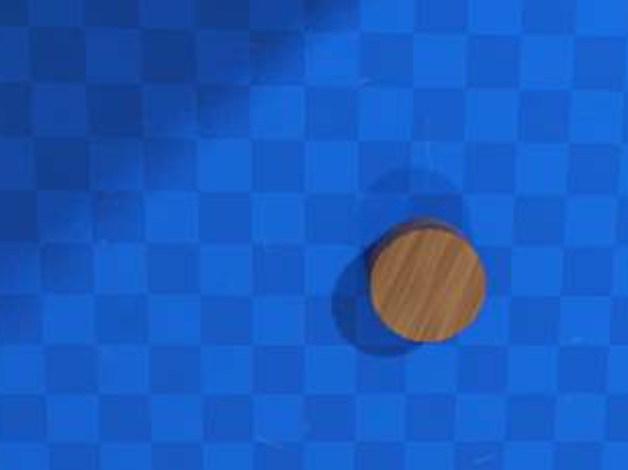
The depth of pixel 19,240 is 0.318 meters.
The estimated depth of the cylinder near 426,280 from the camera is 0.297 meters.
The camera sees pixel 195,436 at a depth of 0.330 meters.
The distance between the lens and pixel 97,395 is 0.328 meters.
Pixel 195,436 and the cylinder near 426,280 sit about 0.096 meters from each other.
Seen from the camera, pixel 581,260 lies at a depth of 0.316 meters.
